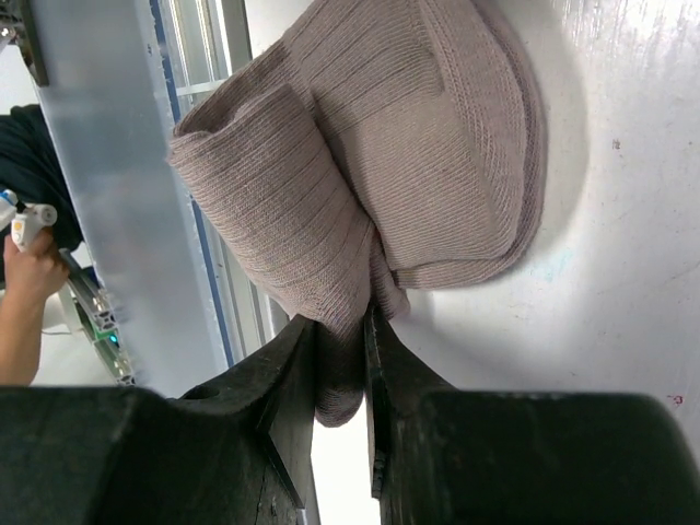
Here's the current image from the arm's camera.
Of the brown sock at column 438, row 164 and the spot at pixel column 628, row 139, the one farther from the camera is the brown sock at column 438, row 164.
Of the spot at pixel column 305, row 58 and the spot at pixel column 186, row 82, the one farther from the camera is the spot at pixel column 186, row 82.
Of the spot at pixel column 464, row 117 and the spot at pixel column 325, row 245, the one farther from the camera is the spot at pixel column 325, row 245.
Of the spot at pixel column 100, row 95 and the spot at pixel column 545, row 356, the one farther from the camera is the spot at pixel column 100, row 95.
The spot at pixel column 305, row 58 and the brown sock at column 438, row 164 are 4.9 cm apart.
